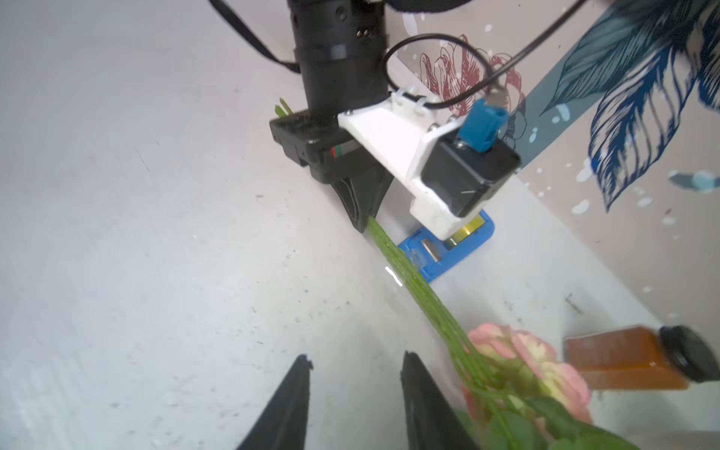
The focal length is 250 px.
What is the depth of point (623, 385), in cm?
25.7
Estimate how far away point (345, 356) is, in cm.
22.0
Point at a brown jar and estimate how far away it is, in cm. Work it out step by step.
Location: (636, 358)
Opposite edges: (641, 326), (641, 389)
Apparent span = 389 − 326 = 63 px
Physical span ≈ 5.8 cm
Distance from the camera = focal length × physical span / apparent span = 250 × 5.8 / 63 = 23.0 cm
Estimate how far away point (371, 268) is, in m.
0.270
